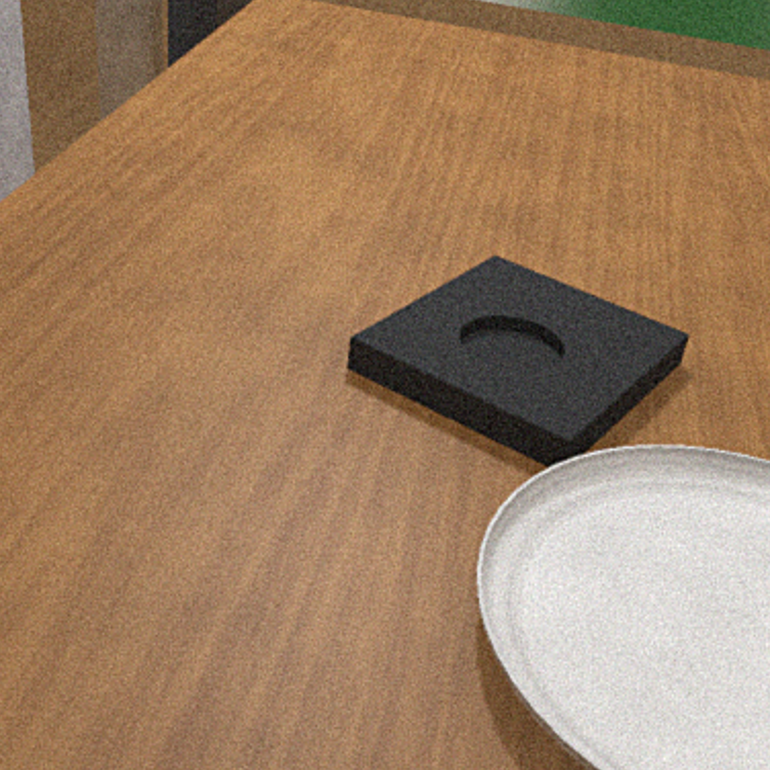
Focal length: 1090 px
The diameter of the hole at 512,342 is 44 millimeters.
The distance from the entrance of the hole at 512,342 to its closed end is 7 millimeters.
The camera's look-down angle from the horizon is 32°.
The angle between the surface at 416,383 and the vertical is 0°.
